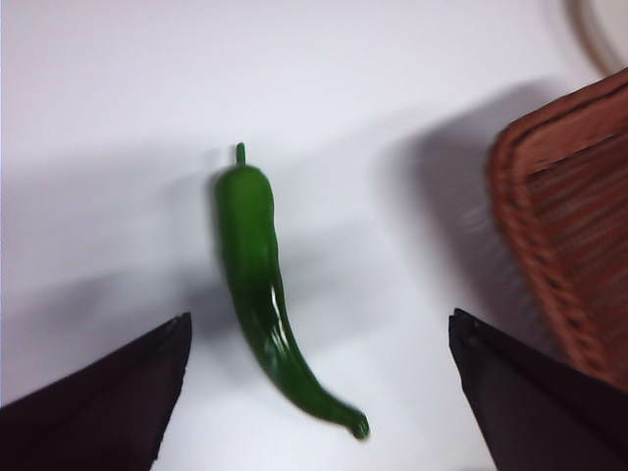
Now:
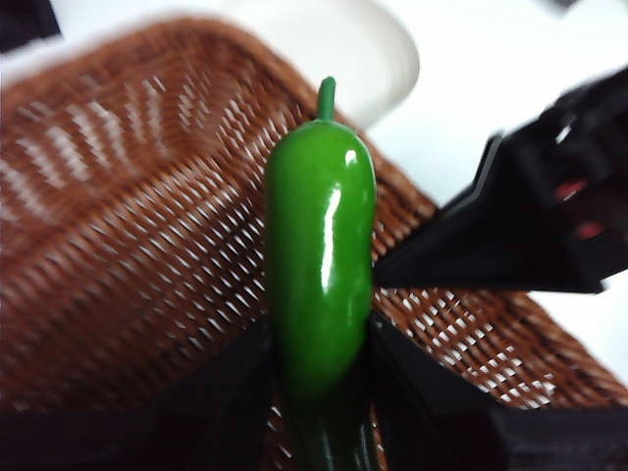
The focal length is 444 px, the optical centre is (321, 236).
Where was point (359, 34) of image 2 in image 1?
out of view
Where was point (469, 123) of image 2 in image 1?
out of view
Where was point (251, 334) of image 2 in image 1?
on the gripper
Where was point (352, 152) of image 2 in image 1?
moved
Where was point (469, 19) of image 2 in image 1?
out of view
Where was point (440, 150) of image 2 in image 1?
out of view
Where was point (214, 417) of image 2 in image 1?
on the gripper
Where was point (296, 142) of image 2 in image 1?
moved
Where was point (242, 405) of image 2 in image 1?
on the gripper
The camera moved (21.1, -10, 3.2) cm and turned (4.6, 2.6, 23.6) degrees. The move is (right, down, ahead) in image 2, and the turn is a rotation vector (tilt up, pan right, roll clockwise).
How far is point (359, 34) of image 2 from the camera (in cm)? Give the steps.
Match in image 1: out of view, so can't triangulate
Estimated depth ~ 47.8 cm
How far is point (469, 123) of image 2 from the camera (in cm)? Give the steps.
Match in image 1: out of view, so can't triangulate
Estimated depth ~ 44.8 cm
